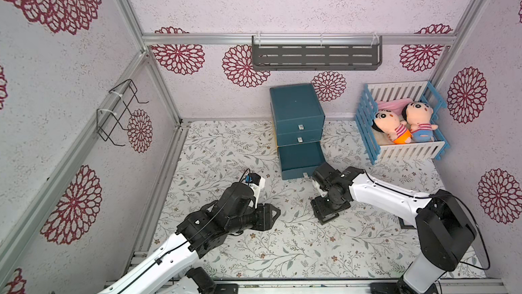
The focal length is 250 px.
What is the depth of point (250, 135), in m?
1.180
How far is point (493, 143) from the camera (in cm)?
82.0
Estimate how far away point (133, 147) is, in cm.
93.5
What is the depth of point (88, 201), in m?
0.726
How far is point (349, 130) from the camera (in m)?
1.203
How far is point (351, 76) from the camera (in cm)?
111.0
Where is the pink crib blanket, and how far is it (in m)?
(397, 105), 1.148 m
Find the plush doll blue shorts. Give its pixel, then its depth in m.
(417, 115), 1.042 m
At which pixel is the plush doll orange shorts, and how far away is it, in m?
(398, 131), 1.043 m
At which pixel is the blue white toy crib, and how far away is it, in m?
(396, 121), 1.045 m
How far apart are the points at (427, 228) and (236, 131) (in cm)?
91.5
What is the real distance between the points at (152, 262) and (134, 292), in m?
0.050
